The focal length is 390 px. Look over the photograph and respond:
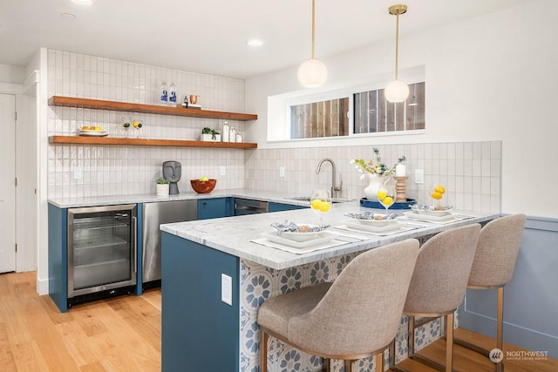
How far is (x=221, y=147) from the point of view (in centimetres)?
464

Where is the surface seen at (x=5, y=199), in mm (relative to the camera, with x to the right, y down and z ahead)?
(-3028, 145, 4355)

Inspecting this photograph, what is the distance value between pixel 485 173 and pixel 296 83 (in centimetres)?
223

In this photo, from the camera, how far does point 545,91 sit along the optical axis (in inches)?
100

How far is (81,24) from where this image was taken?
3.07m

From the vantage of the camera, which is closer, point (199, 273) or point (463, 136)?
point (199, 273)

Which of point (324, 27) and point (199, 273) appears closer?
point (199, 273)

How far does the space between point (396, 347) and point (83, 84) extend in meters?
3.65

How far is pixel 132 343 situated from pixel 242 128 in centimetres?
313

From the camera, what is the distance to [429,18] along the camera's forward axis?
2912 millimetres

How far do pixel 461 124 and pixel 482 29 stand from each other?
0.68 m

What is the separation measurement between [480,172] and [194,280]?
7.19 ft

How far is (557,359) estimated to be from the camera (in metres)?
2.50

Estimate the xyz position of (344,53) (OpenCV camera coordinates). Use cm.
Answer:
(64, -128, 380)

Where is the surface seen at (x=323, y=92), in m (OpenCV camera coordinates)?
(0.50, -1.03, 4.34)

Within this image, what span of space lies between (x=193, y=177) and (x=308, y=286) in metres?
3.02

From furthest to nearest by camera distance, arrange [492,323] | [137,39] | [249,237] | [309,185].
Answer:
[309,185], [137,39], [492,323], [249,237]

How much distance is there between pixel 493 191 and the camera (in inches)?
110

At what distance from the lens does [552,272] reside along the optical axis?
2.54 meters

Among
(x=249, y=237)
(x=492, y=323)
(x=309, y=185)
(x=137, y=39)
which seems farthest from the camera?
(x=309, y=185)

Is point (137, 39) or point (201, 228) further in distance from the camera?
point (137, 39)

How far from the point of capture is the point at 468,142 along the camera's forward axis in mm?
2936

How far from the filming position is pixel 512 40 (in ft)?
8.82
